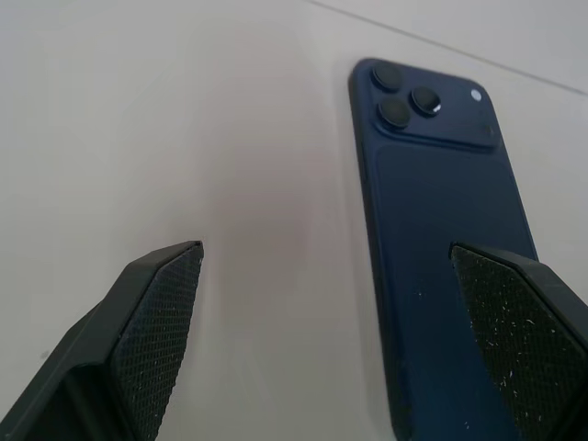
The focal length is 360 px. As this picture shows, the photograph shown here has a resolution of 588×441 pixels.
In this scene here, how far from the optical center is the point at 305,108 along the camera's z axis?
0.16 meters

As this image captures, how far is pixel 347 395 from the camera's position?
0.12 m

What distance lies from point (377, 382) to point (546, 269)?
0.07 m

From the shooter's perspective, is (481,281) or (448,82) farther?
(448,82)

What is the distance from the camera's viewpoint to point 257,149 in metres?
0.14

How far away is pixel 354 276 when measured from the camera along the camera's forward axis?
13.6 cm

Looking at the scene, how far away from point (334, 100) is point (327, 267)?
0.264ft

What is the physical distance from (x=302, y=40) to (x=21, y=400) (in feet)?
0.56

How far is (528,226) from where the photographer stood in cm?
16.7

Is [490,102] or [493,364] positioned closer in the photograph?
[493,364]

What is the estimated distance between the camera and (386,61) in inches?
6.75

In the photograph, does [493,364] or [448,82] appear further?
[448,82]

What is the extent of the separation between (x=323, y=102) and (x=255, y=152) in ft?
0.15

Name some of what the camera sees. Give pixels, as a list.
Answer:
- phone [441, 239]

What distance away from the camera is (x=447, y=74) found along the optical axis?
184 mm

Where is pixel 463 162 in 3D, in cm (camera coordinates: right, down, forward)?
(7.8, -2.8, 16.7)

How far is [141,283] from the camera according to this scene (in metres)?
0.07

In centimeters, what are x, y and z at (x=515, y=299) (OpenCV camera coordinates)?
(4.4, 1.5, 7.2)
